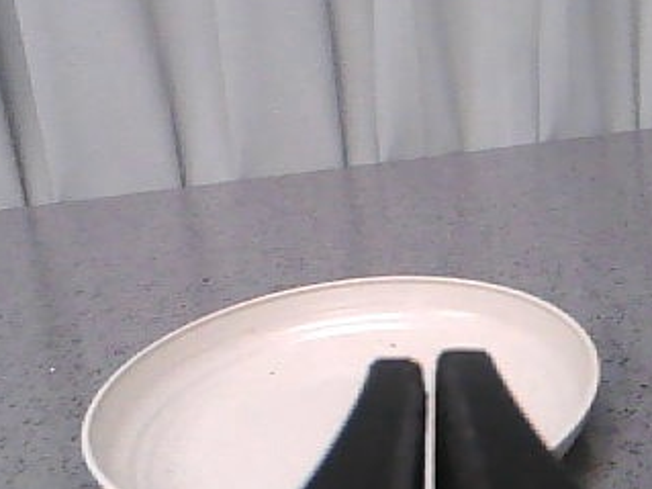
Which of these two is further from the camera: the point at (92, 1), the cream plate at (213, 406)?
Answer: It's the point at (92, 1).
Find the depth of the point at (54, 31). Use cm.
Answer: The depth is 76.6 cm.
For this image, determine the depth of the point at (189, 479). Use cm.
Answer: Roughly 38.5 cm from the viewpoint.
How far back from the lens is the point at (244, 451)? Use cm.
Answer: Roughly 39.9 cm from the viewpoint.
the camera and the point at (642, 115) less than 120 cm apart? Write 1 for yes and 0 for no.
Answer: 1
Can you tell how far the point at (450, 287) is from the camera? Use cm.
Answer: The point at (450, 287) sits about 47.4 cm away.
